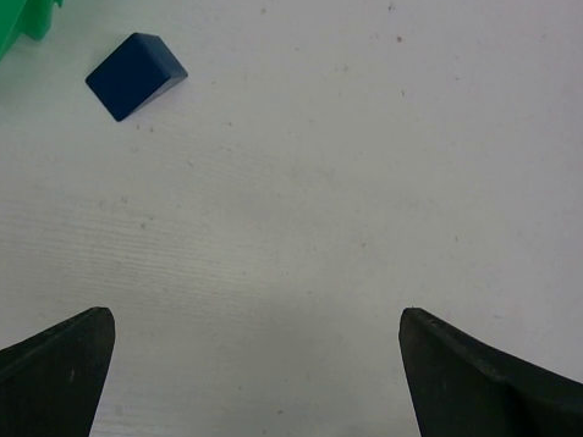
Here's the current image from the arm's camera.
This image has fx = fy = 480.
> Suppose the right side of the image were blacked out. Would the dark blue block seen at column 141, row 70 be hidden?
no
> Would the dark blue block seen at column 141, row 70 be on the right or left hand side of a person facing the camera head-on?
right
